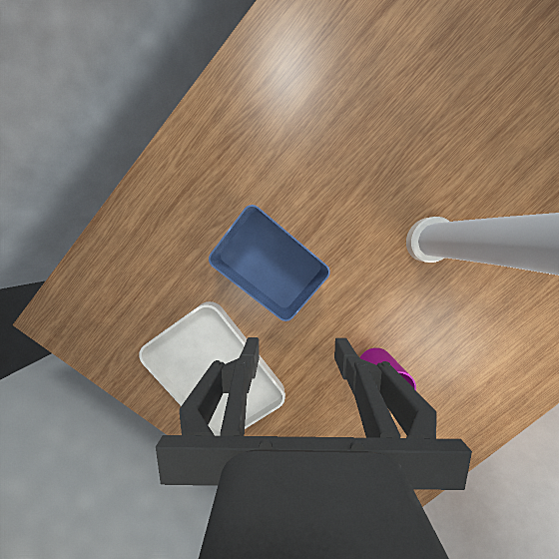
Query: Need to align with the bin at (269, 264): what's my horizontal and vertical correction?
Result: 41 mm to the left / 35 mm up
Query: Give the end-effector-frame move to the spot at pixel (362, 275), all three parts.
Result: 157 mm to the right / 11 mm up / 294 mm forward
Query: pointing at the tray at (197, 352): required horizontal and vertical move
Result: 204 mm to the left / 165 mm down
